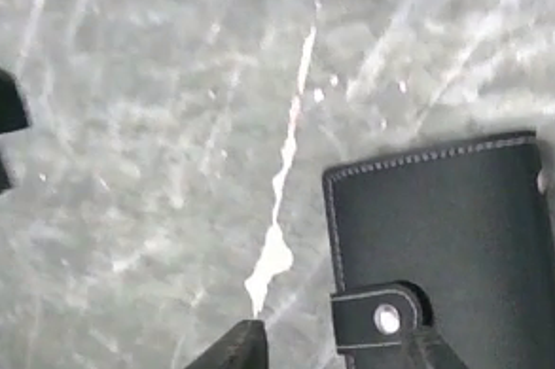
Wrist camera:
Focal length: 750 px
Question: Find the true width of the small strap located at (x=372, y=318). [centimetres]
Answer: 2.0 cm

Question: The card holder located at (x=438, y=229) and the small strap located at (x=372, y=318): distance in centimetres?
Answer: 3.7 cm

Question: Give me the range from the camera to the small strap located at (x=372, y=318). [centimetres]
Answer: 24.4 cm

